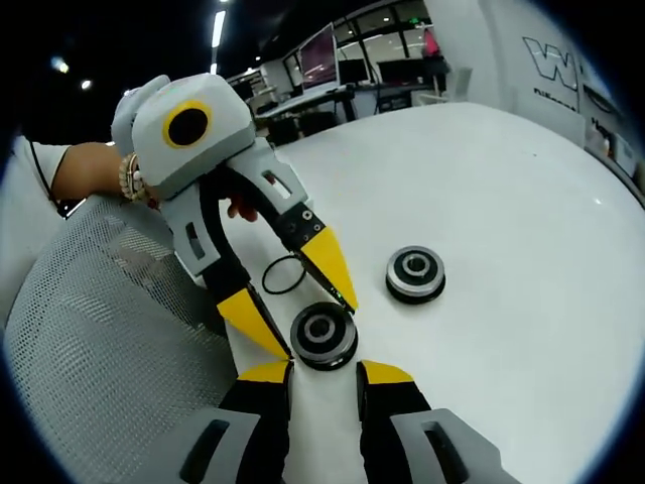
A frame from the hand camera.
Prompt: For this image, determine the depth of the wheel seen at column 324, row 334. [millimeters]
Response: It's 126 millimeters away.

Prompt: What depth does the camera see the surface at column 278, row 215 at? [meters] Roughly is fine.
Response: I'd say 0.12 meters.

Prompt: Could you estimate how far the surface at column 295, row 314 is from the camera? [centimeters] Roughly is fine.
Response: It's 16 centimeters away.

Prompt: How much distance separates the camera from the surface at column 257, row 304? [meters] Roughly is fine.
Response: I'd say 0.11 meters.

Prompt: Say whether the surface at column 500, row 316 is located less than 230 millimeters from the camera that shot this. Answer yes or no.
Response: Yes

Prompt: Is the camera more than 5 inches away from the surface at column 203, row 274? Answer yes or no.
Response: No

